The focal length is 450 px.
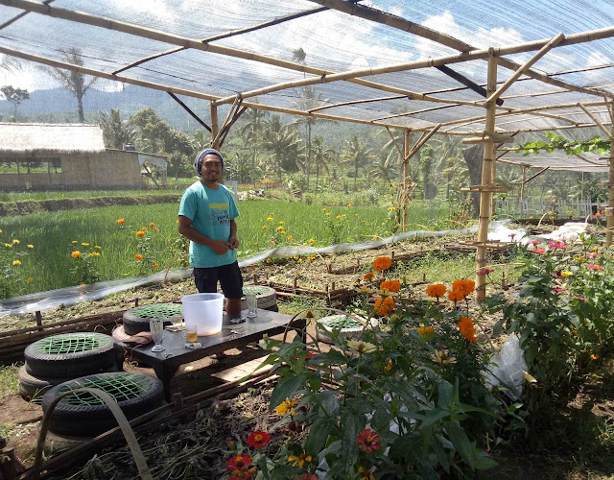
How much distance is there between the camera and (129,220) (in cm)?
1031

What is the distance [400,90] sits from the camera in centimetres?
481

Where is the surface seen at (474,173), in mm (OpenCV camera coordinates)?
(6398, -2548, 17219)

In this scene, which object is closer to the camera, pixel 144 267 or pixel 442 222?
pixel 144 267

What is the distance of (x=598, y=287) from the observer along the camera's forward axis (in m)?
2.30

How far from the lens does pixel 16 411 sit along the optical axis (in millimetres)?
2326

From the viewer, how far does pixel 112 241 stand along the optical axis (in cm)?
673

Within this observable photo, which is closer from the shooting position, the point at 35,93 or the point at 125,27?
the point at 125,27

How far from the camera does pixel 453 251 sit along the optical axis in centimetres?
669

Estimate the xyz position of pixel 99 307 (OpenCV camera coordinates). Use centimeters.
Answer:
(-187, 61, 406)

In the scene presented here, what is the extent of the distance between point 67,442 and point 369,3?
251 cm

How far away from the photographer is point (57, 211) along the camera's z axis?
12.6m

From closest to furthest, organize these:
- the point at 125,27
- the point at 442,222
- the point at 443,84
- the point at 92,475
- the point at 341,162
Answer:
the point at 92,475, the point at 125,27, the point at 443,84, the point at 442,222, the point at 341,162

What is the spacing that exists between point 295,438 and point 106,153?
53.1ft

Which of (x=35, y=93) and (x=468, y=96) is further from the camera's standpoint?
(x=35, y=93)

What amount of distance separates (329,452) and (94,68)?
4077 mm

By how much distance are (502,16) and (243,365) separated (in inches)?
110

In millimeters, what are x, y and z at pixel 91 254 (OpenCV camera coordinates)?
(-2213, 153, 4629)

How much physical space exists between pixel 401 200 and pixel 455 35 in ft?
17.3

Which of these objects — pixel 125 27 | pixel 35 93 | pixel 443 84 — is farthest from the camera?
pixel 35 93

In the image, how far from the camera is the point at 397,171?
35688 millimetres

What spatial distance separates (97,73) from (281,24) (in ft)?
6.39

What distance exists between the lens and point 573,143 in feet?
18.8
